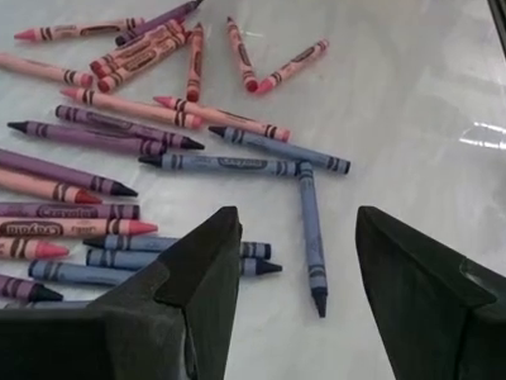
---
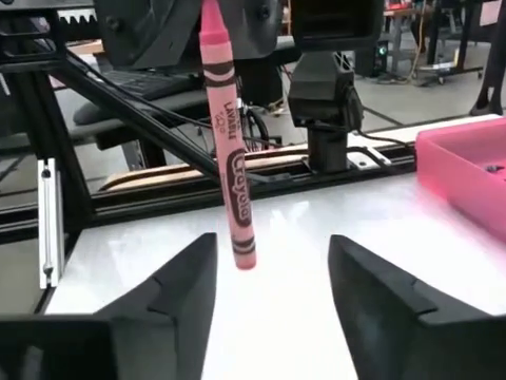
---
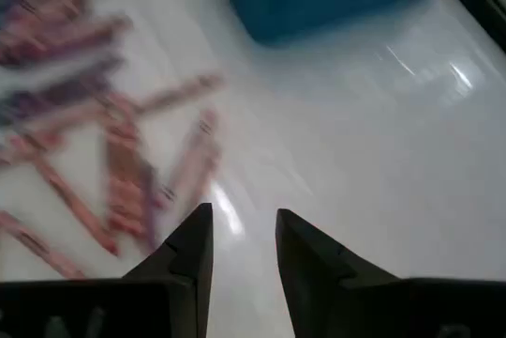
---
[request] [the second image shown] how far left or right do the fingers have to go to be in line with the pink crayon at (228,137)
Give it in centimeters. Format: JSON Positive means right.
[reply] {"right_cm": -1.4}
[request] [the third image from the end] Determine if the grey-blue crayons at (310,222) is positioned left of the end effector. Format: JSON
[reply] {"answer": false}
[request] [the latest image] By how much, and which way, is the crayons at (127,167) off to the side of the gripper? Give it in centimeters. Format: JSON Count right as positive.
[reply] {"right_cm": -8.1}
